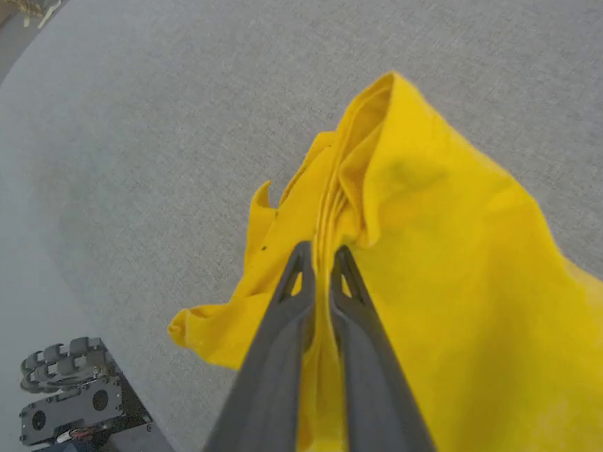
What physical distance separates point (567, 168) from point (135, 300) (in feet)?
0.777

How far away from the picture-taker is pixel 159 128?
23.8 cm

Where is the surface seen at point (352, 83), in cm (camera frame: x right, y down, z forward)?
(2.9, -8.1, 19.4)

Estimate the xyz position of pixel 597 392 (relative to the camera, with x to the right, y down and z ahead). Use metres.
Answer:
(0.117, 0.066, 0.132)

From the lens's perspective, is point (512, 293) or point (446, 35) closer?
point (512, 293)

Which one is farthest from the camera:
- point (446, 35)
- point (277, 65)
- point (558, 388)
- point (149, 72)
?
point (149, 72)

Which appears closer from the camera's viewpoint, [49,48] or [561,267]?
[561,267]

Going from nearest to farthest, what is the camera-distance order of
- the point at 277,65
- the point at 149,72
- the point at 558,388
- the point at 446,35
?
the point at 558,388, the point at 446,35, the point at 277,65, the point at 149,72

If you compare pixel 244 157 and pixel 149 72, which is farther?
pixel 149 72

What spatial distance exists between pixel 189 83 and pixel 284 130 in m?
0.089

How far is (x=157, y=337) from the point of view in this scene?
0.199 metres

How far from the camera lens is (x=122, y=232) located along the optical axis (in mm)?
227

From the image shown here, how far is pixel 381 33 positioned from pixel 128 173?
0.613ft

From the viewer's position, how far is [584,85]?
156 millimetres

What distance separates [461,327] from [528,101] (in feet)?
0.367

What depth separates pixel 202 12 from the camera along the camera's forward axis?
25.8 centimetres

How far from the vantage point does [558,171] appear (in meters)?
0.149

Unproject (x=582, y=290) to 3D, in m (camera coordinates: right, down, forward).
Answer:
(0.114, 0.026, 0.136)

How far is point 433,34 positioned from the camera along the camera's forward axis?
0.188m

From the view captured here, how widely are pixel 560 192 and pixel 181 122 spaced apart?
0.716 ft

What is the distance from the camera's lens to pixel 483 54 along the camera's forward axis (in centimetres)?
17.5

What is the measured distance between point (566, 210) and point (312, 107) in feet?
0.441

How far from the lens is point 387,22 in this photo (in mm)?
199
